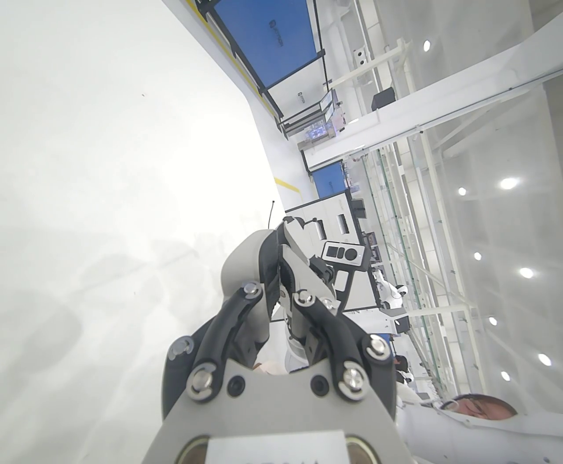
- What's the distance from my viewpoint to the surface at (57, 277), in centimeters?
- 13.1 centimeters
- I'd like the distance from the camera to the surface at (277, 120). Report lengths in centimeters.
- 309.4 centimeters
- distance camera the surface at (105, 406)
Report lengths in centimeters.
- 13.3 centimeters
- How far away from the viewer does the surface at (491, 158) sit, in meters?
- 2.759 meters
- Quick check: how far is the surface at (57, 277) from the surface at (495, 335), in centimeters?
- 535.1 centimeters
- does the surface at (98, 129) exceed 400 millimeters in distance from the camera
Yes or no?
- no
